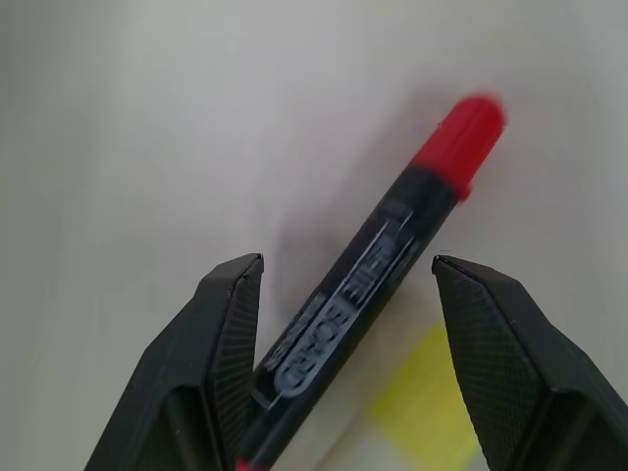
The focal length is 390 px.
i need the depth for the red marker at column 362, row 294 The camera is 10.3 cm from the red marker at column 362, row 294.
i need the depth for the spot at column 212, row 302 The camera is 7.1 cm from the spot at column 212, row 302.
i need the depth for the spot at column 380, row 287 The camera is 10.4 cm from the spot at column 380, row 287.
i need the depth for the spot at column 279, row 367 The camera is 10.1 cm from the spot at column 279, row 367.
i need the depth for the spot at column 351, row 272 The camera is 10.5 cm from the spot at column 351, row 272.
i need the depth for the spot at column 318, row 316 The camera is 10.3 cm from the spot at column 318, row 316.
